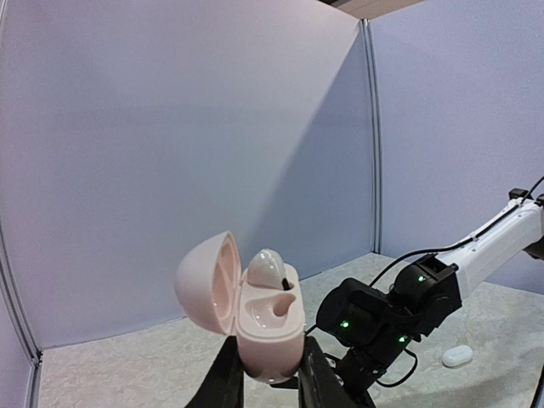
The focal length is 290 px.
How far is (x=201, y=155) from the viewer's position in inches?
27.00

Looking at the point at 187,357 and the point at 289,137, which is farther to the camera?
the point at 289,137

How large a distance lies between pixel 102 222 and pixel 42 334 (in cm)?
32.5

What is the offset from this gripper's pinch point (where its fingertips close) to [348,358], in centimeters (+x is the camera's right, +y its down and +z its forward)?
(10.0, 14.9, 23.0)

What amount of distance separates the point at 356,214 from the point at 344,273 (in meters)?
0.237

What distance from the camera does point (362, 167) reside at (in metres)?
1.025

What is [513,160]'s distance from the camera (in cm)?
62.6

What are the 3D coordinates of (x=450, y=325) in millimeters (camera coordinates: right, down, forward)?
(408, 284, 526)

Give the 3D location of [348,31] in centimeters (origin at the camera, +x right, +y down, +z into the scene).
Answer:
(29.7, -63.0, 93.2)

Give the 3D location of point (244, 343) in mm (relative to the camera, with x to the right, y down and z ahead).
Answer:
(-7, 39, 72)

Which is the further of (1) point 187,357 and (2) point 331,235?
(2) point 331,235

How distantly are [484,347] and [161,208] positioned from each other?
0.772 metres

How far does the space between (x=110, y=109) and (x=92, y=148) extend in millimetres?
95

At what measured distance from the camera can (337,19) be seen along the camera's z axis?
89.4 centimetres

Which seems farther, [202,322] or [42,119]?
[42,119]

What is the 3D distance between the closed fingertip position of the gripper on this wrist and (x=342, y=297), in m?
0.234

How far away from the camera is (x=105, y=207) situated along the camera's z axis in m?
0.570

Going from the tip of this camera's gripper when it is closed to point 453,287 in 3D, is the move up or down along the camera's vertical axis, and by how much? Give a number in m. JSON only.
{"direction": "down", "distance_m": 0.045}

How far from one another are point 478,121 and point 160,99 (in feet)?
2.941

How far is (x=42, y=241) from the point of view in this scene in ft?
1.611

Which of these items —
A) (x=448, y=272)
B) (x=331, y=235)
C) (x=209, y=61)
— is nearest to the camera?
(x=448, y=272)

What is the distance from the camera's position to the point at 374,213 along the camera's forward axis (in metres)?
1.089

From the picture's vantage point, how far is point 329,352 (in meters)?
0.513

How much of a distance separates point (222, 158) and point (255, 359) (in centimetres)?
67.3

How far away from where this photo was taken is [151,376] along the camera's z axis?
44.4 centimetres

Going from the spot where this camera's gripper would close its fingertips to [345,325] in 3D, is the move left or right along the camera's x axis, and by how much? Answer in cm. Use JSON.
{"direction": "right", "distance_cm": 8.3}

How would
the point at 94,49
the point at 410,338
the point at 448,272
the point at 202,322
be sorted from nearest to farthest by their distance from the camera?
the point at 202,322, the point at 448,272, the point at 410,338, the point at 94,49
